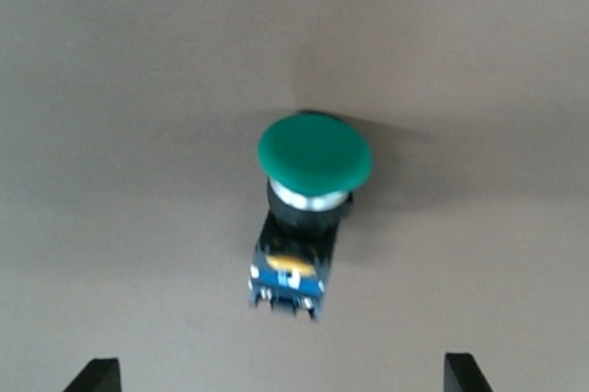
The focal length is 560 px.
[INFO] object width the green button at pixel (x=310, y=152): 4 centimetres
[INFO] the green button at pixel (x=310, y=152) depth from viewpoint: 19 centimetres
